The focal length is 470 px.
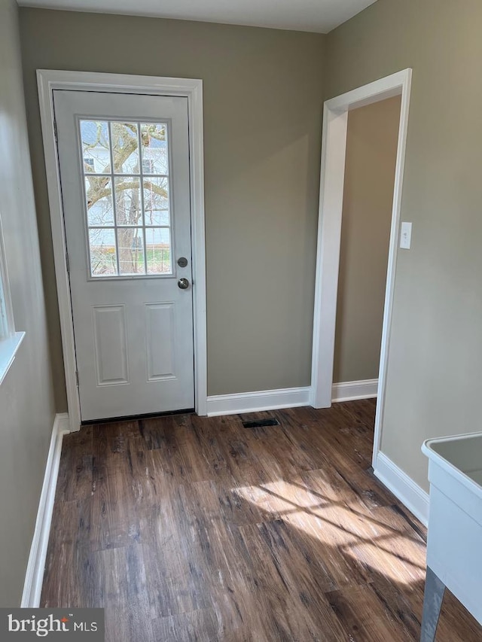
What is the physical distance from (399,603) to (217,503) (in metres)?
0.93

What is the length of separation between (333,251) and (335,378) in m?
0.95

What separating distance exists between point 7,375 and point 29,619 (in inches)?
29.9

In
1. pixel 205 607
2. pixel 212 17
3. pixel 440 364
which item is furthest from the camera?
pixel 212 17

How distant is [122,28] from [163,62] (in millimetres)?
268

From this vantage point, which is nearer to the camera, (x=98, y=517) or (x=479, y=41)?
(x=479, y=41)

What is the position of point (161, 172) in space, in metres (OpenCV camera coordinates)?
(-0.48, -0.90, 2.87)

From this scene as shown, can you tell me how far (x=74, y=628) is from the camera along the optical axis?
1555 millimetres

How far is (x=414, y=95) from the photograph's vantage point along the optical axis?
83.0 inches

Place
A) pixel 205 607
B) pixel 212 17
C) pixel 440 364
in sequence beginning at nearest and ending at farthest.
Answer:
pixel 205 607
pixel 440 364
pixel 212 17

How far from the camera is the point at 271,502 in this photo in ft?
7.72

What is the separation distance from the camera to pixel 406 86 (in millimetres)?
2145

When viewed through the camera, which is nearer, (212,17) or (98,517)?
(98,517)

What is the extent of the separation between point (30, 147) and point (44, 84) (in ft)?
1.11

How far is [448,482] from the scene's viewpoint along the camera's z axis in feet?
4.05

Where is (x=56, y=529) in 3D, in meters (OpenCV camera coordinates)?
(-0.84, 0.95, 2.14)

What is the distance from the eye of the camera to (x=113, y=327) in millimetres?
3004

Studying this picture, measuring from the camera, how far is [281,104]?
2.92 m

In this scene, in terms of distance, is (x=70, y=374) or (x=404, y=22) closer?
(x=404, y=22)

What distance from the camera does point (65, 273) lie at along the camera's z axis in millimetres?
2801

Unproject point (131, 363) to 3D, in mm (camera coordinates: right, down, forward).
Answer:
(-716, 275, 3086)

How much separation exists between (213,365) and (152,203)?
1.12 m

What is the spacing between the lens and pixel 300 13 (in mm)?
2568
